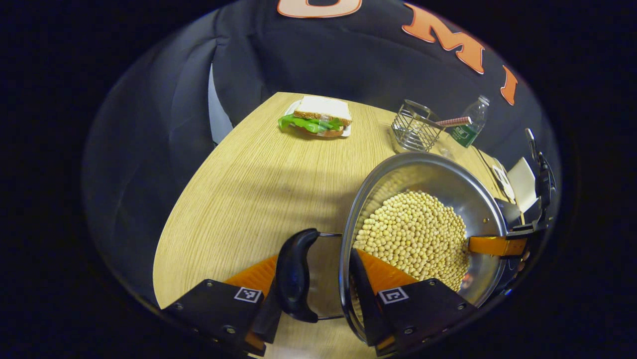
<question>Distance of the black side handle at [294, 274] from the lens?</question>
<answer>9.1cm</answer>
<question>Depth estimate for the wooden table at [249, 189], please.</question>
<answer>20.1cm</answer>
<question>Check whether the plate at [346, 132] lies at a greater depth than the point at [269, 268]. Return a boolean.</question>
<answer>true</answer>
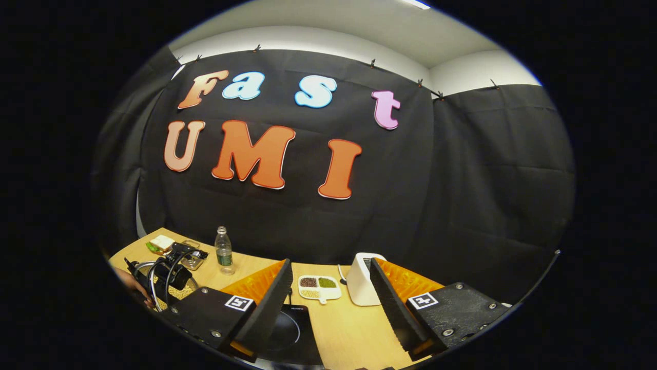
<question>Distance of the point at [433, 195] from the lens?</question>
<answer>89.4cm</answer>
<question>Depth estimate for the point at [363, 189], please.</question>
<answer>80.9cm</answer>
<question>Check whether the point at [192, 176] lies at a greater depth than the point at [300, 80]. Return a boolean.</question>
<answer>false</answer>
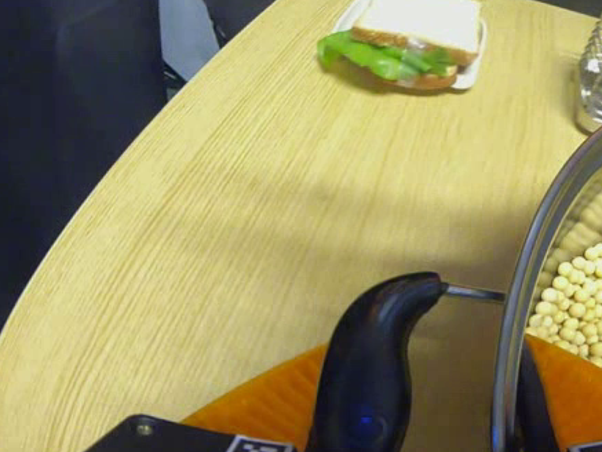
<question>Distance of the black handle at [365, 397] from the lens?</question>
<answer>10.6cm</answer>
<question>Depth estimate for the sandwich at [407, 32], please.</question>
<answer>27.4cm</answer>
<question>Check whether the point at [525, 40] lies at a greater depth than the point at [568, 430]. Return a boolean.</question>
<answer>true</answer>
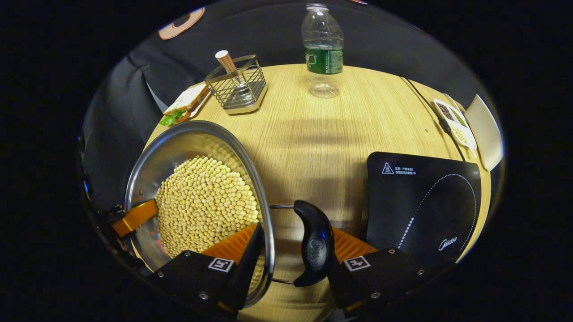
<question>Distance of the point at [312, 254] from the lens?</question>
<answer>7.8cm</answer>
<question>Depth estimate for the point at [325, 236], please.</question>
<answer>8.6cm</answer>
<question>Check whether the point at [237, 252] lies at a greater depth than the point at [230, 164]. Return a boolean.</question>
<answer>false</answer>
